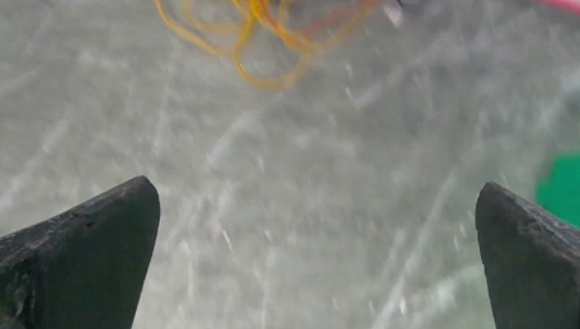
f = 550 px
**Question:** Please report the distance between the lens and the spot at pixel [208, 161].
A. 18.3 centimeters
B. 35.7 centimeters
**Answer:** B

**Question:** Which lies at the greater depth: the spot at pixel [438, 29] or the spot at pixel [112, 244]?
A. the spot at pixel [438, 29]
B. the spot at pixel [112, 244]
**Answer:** A

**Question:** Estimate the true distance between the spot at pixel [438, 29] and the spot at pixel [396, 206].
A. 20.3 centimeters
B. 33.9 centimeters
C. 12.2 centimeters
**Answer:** C

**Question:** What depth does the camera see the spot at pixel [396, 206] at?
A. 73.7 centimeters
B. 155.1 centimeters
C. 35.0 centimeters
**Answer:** C

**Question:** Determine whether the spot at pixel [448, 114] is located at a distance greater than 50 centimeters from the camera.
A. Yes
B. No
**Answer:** B

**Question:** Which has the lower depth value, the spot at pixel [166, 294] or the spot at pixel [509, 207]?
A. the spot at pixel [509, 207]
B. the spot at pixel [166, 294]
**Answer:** A

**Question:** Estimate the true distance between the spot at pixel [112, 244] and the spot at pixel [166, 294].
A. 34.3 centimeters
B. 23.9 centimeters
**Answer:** B

